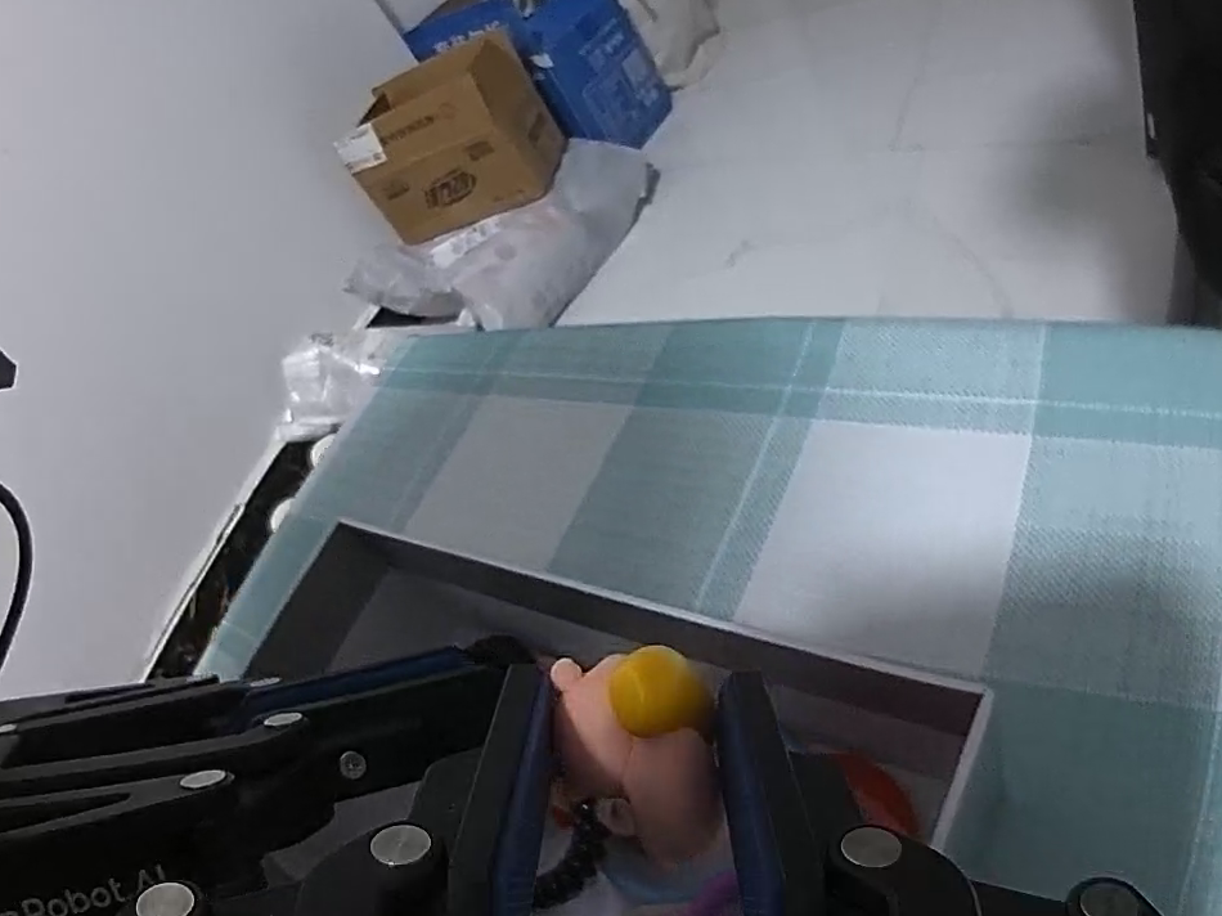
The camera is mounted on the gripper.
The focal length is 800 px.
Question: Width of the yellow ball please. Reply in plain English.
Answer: 1.4 centimetres or so.

